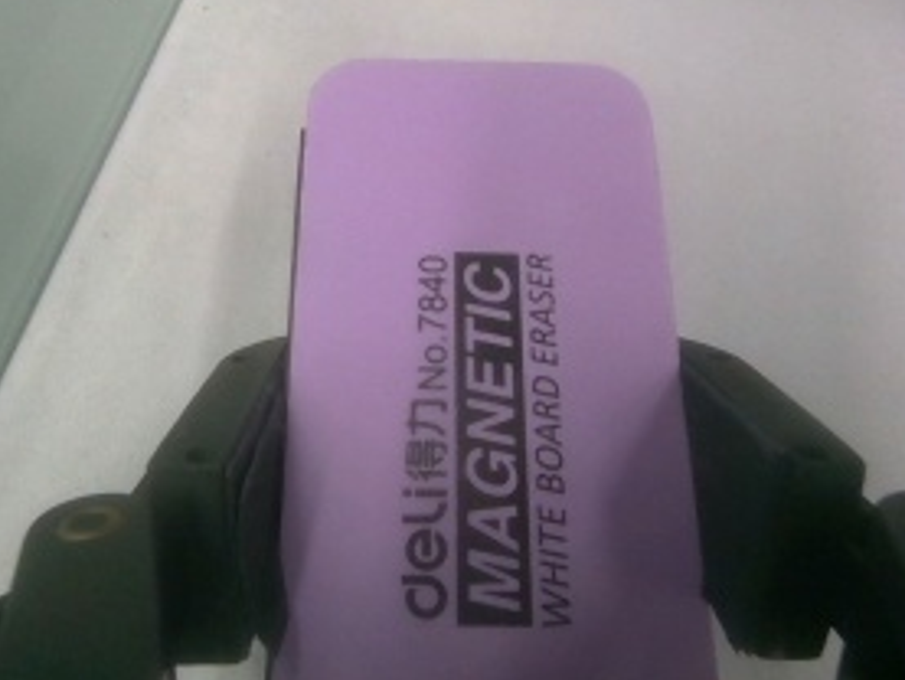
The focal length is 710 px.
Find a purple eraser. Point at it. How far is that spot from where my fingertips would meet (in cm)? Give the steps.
Where the fingertips would meet: at (465, 394), depth ≈ 11.4 cm
Purple eraser: at (488, 534), depth ≈ 7.4 cm
Ahead = object depth - fingertip depth = 7.4 - 11.4 = -4.0 cm
Right of the fingertips ≈ -0.1 cm
Down from the fingertips ≈ 1.2 cm
Total distance = sqrt(ahead^2 + right^2 + down^2) = sqrt((-4.0)^2 + (-0.1)^2 + 1.2^2) = 4.2 cm
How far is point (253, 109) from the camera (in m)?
0.137
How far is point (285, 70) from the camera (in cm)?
14.0
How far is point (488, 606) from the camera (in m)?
0.072
